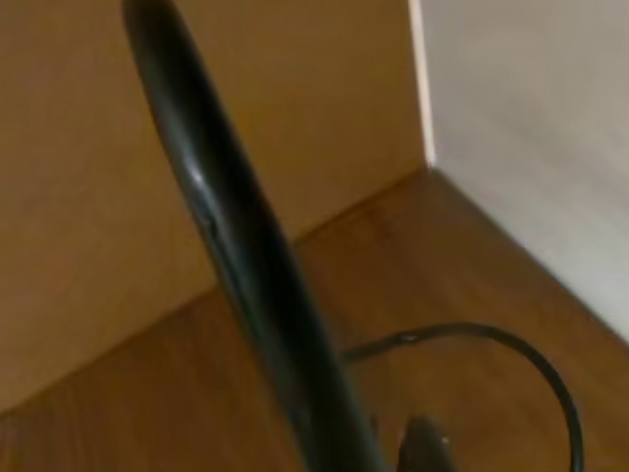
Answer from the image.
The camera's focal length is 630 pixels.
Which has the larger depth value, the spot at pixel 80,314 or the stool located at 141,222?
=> Can't see any stool
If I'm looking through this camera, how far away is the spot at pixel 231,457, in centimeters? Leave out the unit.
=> 46.6
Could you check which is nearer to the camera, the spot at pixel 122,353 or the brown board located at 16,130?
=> brown board located at 16,130
